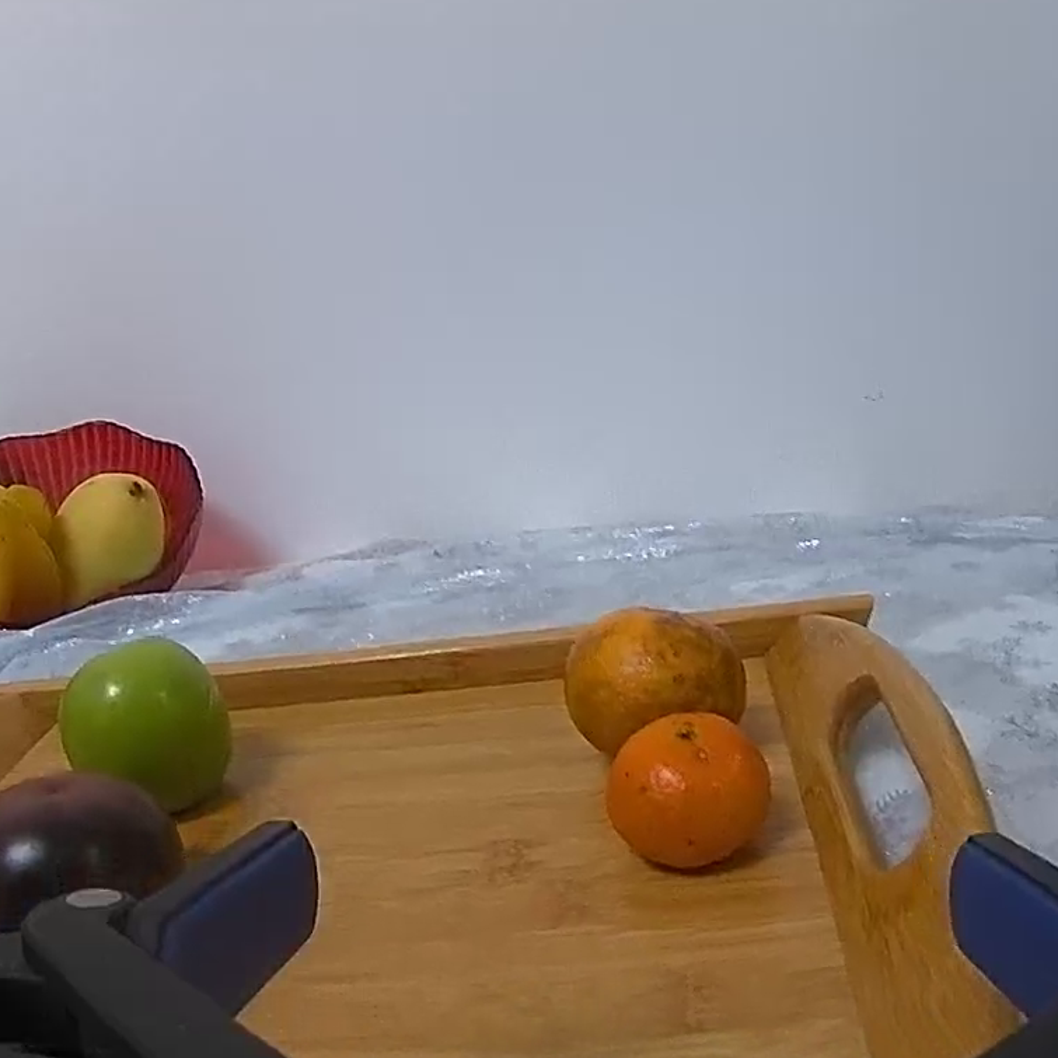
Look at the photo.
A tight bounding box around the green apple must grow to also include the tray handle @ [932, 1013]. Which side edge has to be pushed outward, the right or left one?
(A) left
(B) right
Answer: (B)
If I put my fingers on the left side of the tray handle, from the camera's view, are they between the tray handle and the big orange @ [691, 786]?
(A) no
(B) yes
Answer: (B)
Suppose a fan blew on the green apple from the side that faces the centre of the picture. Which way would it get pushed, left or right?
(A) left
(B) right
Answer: (A)
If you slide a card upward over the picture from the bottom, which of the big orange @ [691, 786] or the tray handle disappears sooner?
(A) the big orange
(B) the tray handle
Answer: (B)
